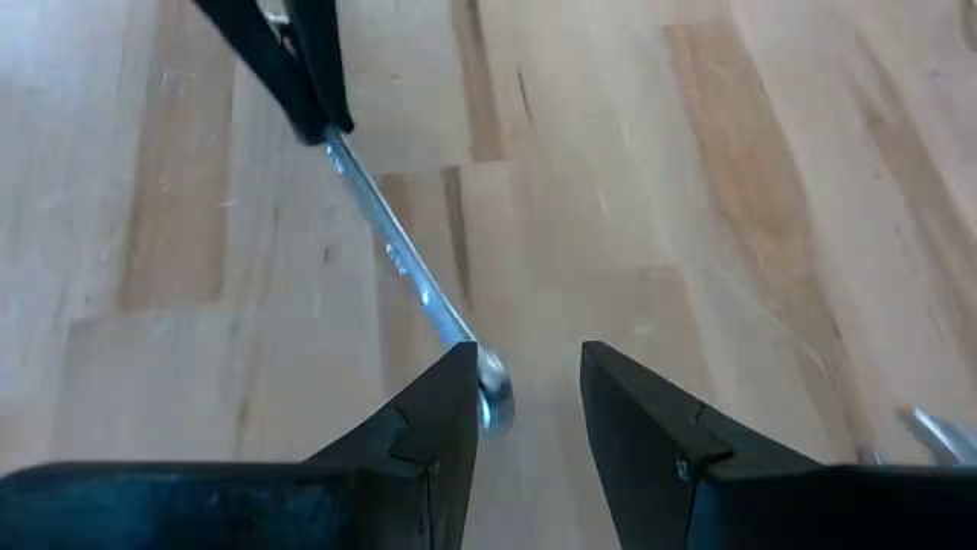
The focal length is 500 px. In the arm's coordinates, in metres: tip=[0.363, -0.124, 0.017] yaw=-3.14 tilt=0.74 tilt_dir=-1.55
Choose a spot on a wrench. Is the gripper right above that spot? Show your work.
Wrench: at (492, 375)
Where the gripper would land: (531, 385)
Error right in the picture ~ -0.010 m
Error up in the picture ~ 0.002 m
Picture right, in the arm's axes = (cos(yaw), sin(yaw)) = (cos(-3.14), sin(-3.14)) = (-1.000, -0.002)
Picture up, in the arm's axes = (-sin(yaw), cos(yaw)) = (0.002, -1.000)
Move = error right * picture right + error up * picture up = -0.010 * (-1.000, -0.002) + 0.002 * (0.002, -1.000) = (0.010, -0.002) m
Target = tip + move = (0.363, -0.124) + (0.010, -0.002) = (0.373, -0.126) m
Length of the move = sqrt(0.010**2 + (-0.002)**2) = 0.010 m
Lined up (within 0.02 m)? 0.010 < 0.02, so yes
